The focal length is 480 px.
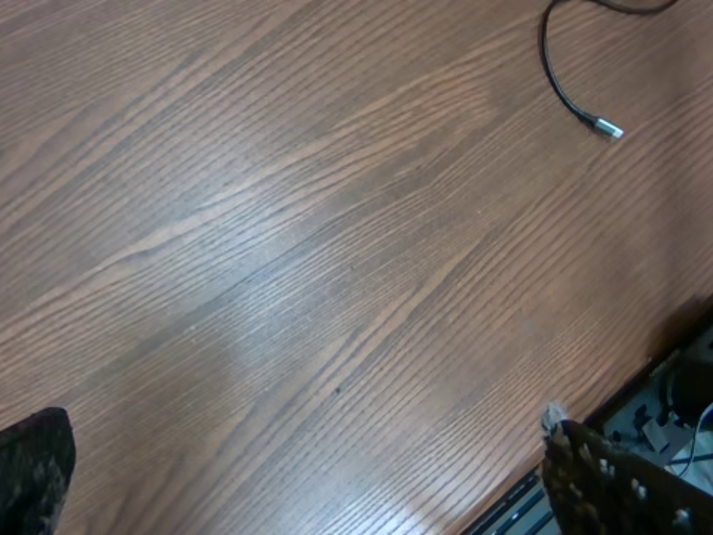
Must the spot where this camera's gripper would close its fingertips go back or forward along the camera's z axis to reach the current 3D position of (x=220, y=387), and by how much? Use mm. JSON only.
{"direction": "forward", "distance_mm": 296}

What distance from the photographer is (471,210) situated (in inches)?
18.70

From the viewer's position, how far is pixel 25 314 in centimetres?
35.4

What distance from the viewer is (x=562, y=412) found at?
1.577ft

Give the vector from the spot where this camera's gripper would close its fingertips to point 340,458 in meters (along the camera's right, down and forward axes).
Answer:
(-0.005, 0.130, 0.319)

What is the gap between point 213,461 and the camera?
383mm

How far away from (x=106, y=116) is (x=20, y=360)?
0.208 meters

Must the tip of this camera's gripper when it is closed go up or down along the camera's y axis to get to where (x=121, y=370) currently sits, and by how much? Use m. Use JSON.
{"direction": "down", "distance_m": 0.049}

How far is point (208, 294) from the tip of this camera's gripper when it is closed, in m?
0.323

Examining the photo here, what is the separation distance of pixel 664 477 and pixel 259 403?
1.176ft

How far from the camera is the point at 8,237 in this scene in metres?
0.356

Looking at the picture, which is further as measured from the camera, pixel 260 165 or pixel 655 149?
pixel 655 149

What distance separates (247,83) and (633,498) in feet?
1.396

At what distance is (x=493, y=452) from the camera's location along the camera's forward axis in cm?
45.6

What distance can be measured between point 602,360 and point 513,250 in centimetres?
14.4

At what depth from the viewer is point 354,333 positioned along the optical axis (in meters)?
0.429

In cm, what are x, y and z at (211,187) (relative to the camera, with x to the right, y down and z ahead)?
(-12.5, -6.8, 40.6)

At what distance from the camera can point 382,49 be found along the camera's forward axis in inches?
18.37

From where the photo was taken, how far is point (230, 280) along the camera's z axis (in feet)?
1.321

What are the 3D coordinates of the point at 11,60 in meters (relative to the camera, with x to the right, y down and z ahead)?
(-0.282, -0.170, 0.369)

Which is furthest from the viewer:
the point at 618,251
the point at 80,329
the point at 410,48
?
the point at 618,251

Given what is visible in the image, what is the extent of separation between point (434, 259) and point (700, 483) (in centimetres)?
34.9

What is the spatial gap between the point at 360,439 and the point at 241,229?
0.684ft

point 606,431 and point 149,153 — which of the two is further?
point 606,431

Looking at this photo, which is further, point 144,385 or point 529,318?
point 529,318

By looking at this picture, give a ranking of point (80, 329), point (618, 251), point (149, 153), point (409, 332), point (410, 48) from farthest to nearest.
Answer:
1. point (618, 251)
2. point (410, 48)
3. point (409, 332)
4. point (149, 153)
5. point (80, 329)

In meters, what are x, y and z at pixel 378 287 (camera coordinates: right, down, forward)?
(0.019, 0.018, 0.440)
